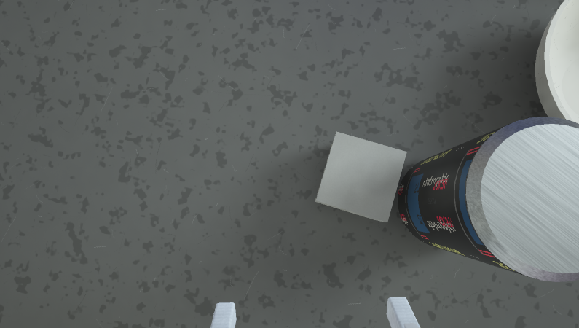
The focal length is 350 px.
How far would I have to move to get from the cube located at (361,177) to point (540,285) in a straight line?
The distance separating the cube located at (361,177) and point (540,285) is roughly 6.1 in.

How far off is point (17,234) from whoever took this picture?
Relative to the camera, point (17,234) sits at a depth of 10.8 in.

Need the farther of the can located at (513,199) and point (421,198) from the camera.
Of the can located at (513,199) and point (421,198), the one farther from the camera is point (421,198).

